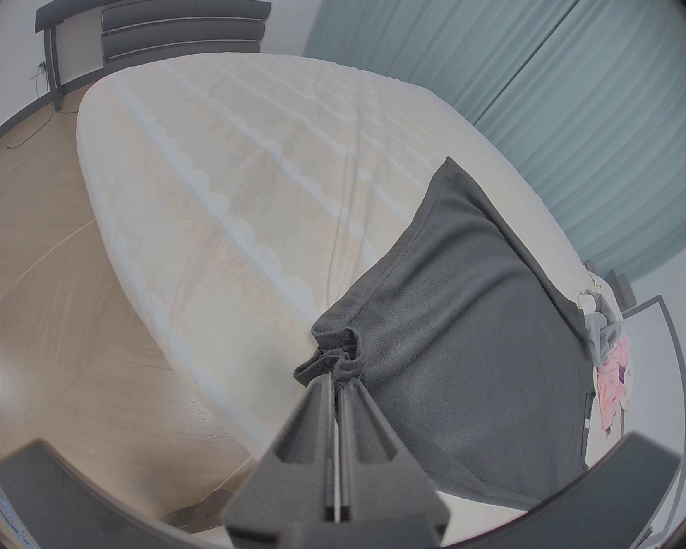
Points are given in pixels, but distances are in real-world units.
Between point (297, 137) and point (150, 348), the distance is 53.4 centimetres.
The range from the camera to point (213, 196) is 13.5 centimetres.
The photo places point (367, 296) at a depth of 14.9 centimetres.
As the crow flies, point (494, 382) to point (213, 196) is 27.5 centimetres.
